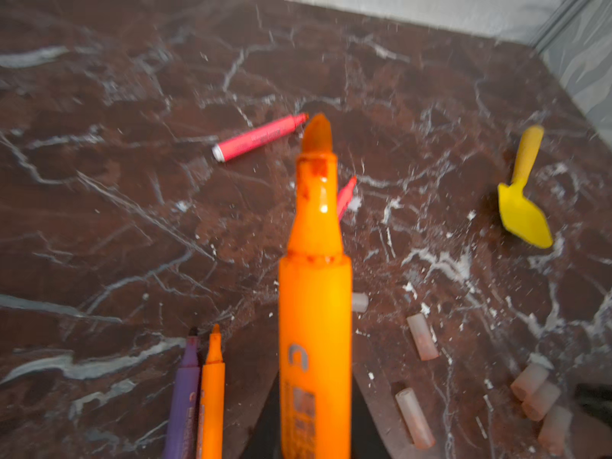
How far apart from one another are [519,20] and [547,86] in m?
0.181

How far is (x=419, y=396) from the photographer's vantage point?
0.077 metres

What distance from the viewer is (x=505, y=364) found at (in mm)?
244

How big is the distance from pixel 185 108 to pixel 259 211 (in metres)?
0.143

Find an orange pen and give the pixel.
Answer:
[315, 310]

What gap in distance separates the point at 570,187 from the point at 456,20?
0.402 metres

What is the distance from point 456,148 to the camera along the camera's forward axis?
361 mm

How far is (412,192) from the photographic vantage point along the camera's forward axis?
0.310 metres

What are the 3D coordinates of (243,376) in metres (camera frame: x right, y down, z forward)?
(-0.046, 0.104, 0.198)

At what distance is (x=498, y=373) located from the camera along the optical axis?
0.240 meters

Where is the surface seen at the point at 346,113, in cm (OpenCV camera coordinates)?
(5.5, -14.6, 34.3)

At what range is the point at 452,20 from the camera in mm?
538

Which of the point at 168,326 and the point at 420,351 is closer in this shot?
the point at 168,326

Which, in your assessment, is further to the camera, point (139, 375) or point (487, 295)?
point (487, 295)

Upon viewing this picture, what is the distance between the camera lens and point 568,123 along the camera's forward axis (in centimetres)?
46.3

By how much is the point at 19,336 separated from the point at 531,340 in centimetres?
44.0

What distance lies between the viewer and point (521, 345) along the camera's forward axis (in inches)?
10.11

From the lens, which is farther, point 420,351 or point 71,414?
point 420,351
